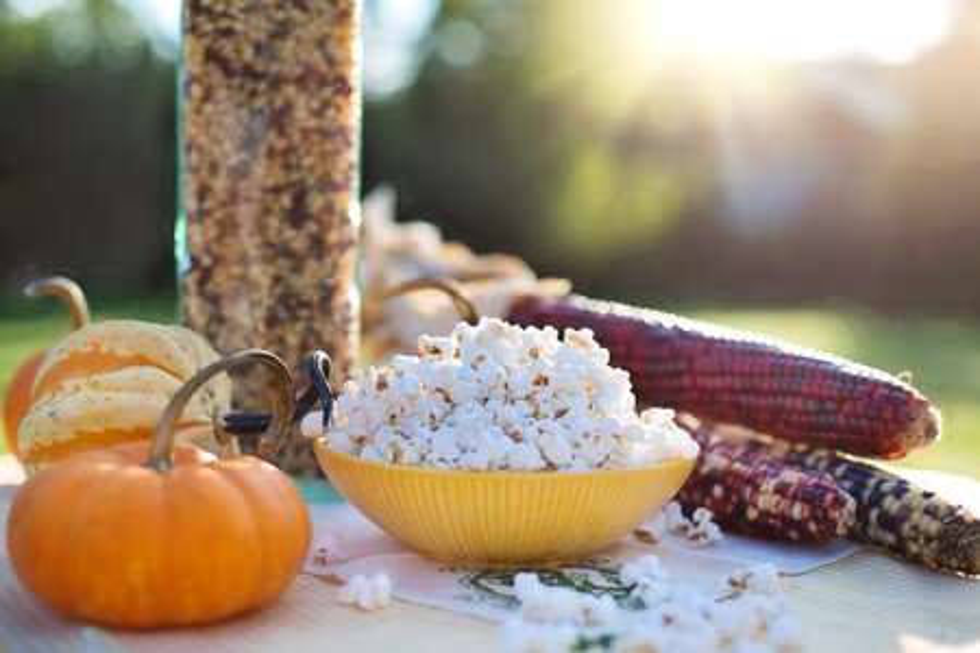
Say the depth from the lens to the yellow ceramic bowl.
It's roughly 779 millimetres from the lens.
